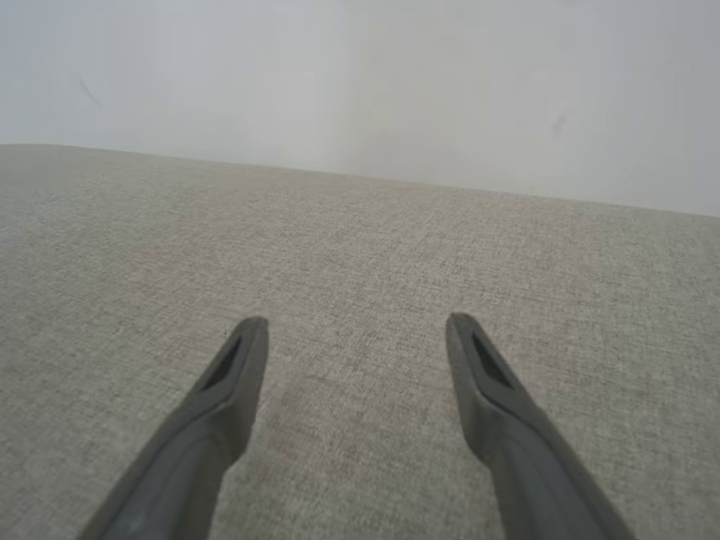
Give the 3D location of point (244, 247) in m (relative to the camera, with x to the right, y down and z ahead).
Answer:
(-0.053, -0.011, 0.209)

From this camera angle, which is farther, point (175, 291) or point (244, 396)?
point (175, 291)

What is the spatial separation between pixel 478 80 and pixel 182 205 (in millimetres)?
267

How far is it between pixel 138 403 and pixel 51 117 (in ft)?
2.280

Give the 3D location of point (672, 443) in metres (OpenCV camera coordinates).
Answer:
(0.079, 0.044, 0.109)

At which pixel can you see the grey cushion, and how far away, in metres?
(61,257), 0.210 metres

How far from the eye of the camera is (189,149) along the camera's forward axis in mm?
568

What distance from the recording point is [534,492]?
0.213 feet

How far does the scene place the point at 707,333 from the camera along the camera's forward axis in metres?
0.141

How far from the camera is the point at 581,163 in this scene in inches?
14.75

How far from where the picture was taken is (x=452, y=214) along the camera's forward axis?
9.04 inches

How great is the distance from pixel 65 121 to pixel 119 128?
0.364 ft

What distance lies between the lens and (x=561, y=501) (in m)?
0.062

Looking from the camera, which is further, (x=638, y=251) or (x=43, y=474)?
(x=638, y=251)

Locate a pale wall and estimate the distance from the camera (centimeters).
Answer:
[427, 64], 39.2 centimeters

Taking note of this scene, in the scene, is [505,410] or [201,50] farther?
[201,50]

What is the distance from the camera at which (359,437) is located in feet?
0.386

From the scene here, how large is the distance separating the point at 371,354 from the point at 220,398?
0.231 ft

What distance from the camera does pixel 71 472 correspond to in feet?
0.380
